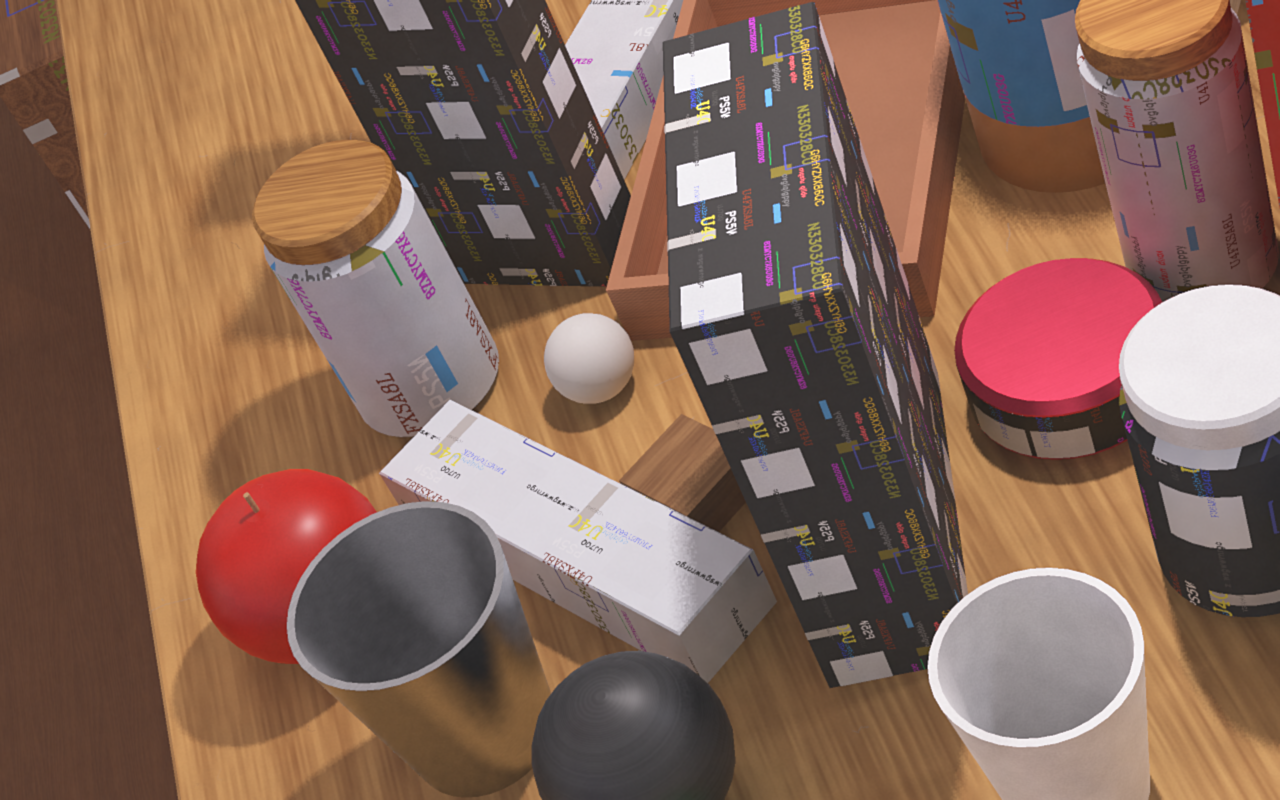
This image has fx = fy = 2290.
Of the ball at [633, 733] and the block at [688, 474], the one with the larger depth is the block.
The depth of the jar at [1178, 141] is 86.4cm.
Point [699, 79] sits 81.3cm from the camera.
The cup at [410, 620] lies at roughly 90.7cm from the camera.
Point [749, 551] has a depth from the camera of 88.6cm.
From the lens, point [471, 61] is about 97.5cm away.
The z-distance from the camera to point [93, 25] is 136.6cm.
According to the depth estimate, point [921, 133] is 101.7cm from the camera.
